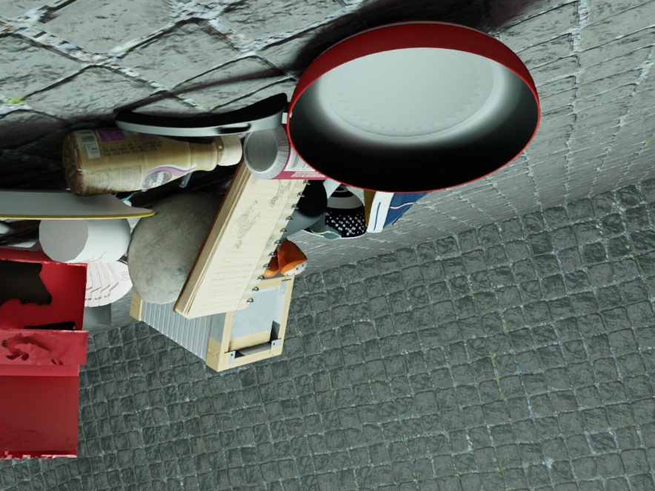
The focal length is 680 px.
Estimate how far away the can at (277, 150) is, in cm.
73.0
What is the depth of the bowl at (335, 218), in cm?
110.9
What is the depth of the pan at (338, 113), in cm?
59.2
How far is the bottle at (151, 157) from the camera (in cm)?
63.5
